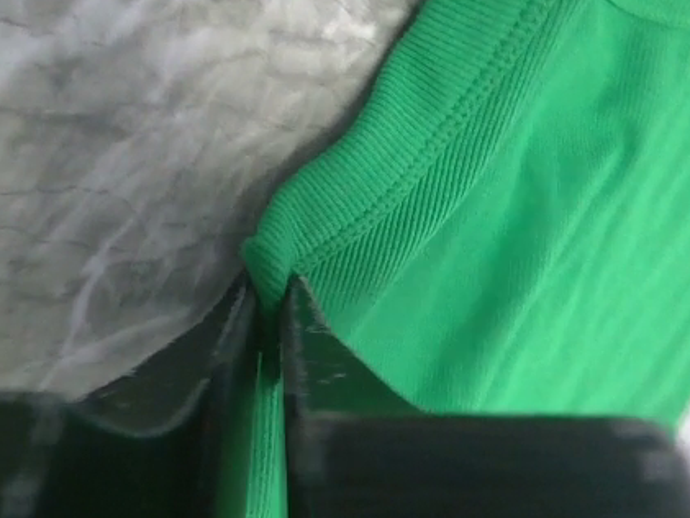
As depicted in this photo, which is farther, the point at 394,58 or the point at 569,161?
the point at 569,161

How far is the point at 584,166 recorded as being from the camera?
197mm

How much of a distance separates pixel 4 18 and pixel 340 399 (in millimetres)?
76

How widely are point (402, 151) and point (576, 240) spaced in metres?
0.092

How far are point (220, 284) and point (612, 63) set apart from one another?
5.08 inches

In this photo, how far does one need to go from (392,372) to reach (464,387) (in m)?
0.027

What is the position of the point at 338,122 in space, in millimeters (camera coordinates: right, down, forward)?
(-2, -31, 143)

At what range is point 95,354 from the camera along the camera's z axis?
0.448 ft

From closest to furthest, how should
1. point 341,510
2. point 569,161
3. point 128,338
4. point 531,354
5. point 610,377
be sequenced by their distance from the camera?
point 341,510, point 128,338, point 569,161, point 531,354, point 610,377

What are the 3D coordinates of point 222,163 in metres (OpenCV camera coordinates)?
(-0.025, -0.020, 0.130)

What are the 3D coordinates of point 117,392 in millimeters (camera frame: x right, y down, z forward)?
(-28, 17, 79)

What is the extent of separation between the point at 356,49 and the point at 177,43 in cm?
4.1

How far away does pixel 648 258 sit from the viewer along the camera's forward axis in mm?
261

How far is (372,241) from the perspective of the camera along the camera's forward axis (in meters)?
0.158

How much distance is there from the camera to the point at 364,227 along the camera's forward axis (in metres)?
0.155

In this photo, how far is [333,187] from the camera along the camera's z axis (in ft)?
0.483

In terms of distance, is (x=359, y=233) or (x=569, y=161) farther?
(x=569, y=161)

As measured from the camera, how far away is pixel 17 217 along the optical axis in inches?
4.32

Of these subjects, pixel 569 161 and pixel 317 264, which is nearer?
pixel 317 264

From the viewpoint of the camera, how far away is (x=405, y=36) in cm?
14.2

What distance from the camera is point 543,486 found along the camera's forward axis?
0.107 feet

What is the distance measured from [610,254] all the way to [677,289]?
6.7cm

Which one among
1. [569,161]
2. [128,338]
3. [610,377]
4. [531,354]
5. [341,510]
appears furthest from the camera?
[610,377]
